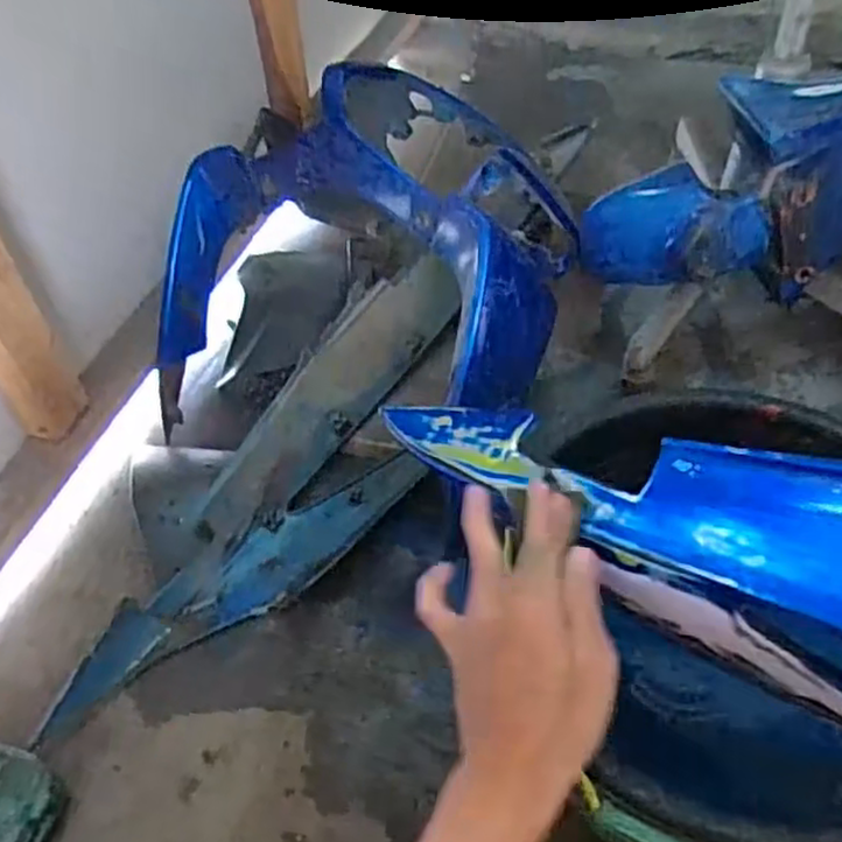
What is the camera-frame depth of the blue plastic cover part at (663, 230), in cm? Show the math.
Edge pixels: (580, 236), (765, 209)
Real size parallel to the image plane ≈ 19.5 cm
Size in the image = √((765 − 580)² + (236 − 209)²) = 187 px
Focal length ≈ 820 px
Distance = focal length × real size / size in the image = 820 × 19.5 / 187 = 85.5 cm
